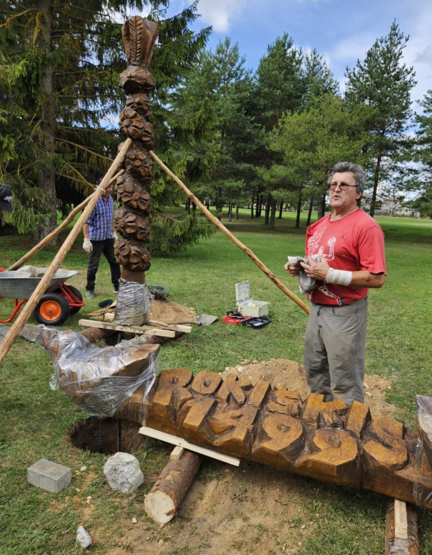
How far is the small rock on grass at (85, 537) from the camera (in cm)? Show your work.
Edge pixels: (77, 528), (91, 545)
Real size ≈ 10.9 cm
Size in pixels = √((91 − 77)² + (545 − 528)²) = 22 px
Focal length ≈ 380 px
Distance from the camera = focal length × real size / size in pixels = 380 × 10.9 / 22 = 188.3 cm
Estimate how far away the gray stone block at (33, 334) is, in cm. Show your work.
Edge pixels: (39, 324), (31, 342)
Real size ≈ 23.7 cm
Size in pixels = √((39 − 31)² + (342 − 324)²) = 20 px
Distance from the camera = focal length × real size / size in pixels = 380 × 23.7 / 20 = 450.3 cm
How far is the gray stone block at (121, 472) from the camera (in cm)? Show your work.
Edge pixels: (123, 452), (123, 493)
Real size ≈ 24.6 cm
Size in pixels = 493 − 452 = 41 px
Distance from the camera = focal length × real size / size in pixels = 380 × 24.6 / 41 = 228.0 cm
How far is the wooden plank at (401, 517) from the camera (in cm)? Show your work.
Edge pixels: (400, 500), (401, 539)
Real size ≈ 19.5 cm
Size in pixels = √((401 − 400)² + (539 − 500)²) = 39 px
Distance from the camera = focal length × real size / size in pixels = 380 × 19.5 / 39 = 190.0 cm
